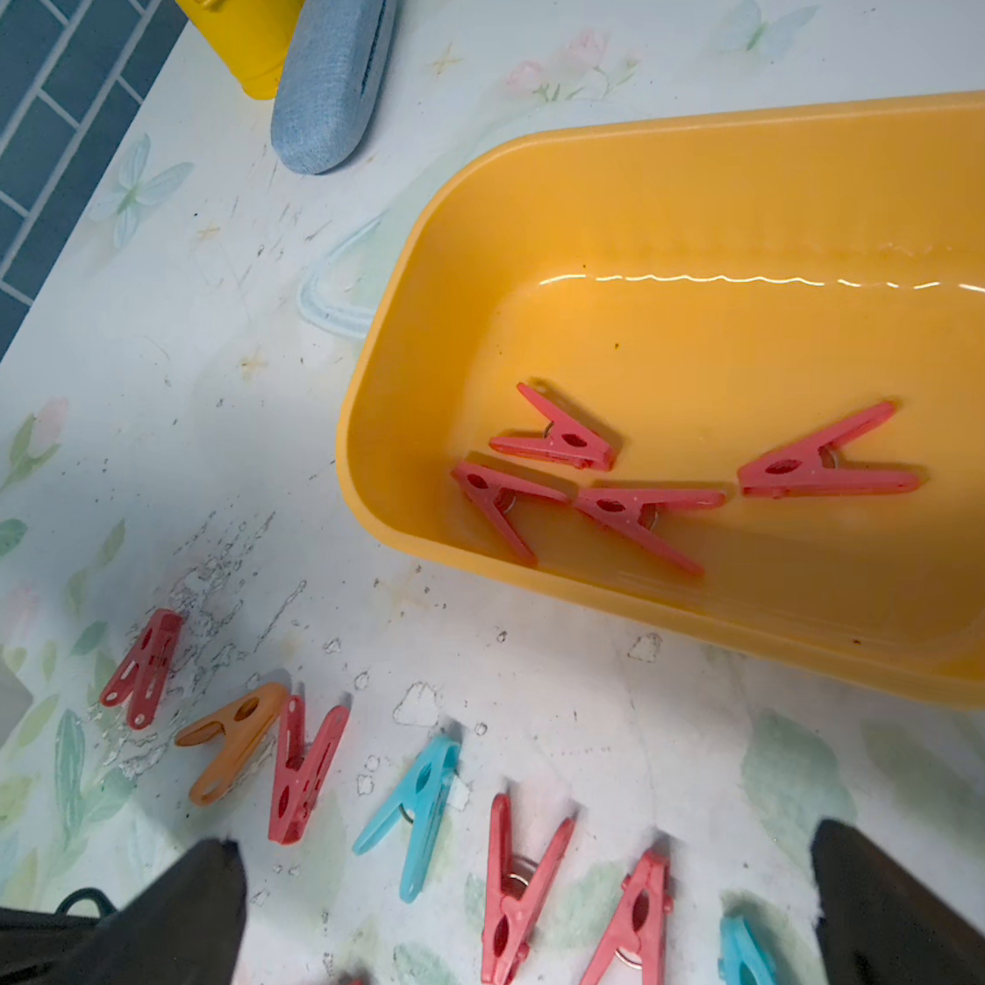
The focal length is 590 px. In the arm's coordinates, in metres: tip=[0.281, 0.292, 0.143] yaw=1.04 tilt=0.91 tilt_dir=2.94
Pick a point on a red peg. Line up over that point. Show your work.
Red peg: pixel (511, 910)
Where the gripper would land: (655, 812)
Offset right in the image ≈ -0.051 m
Offset up in the image ≈ -0.030 m
Image right, in the arm's axes = (cos(yaw), sin(yaw)) = (cos(1.04), sin(1.04)) = (0.506, 0.862)
Image up, in the arm's axes = (-sin(yaw), cos(yaw)) = (-0.862, 0.506)
Move = offset right * image right + offset up * image up = -0.051 * (0.506, 0.862) + (-0.030) * (-0.862, 0.506) = (0.000, -0.059) m
New position = tip + move = (0.281, 0.292) + (0.000, -0.059) = (0.281, 0.233) m
Distance to move = sqrt(0.000^2 + (-0.059)^2) = 0.059 m
Lined up already (within 0.02 m)? 0.059 >= 0.02, so no
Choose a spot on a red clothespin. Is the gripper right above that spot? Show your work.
Red clothespin: pixel (797, 468)
Where the gripper would land: (655, 812)
Offset right in the image ≈ 0.062 m
Offset up in the image ≈ 0.108 m
Image right, in the arm's axes = (cos(yaw), sin(yaw)) = (cos(1.04), sin(1.04)) = (0.506, 0.862)
Image up, in the arm's axes = (-sin(yaw), cos(yaw)) = (-0.862, 0.506)
Move = offset right * image right + offset up * image up = 0.062 * (0.506, 0.862) + 0.108 * (-0.862, 0.506) = (-0.062, 0.108) m
New position = tip + move = (0.281, 0.292) + (-0.062, 0.108) = (0.219, 0.400) m
Distance to move = sqrt((-0.062)^2 + 0.108^2) = 0.125 m
Lined up (within 0.02 m)? 0.125 >= 0.02, so no
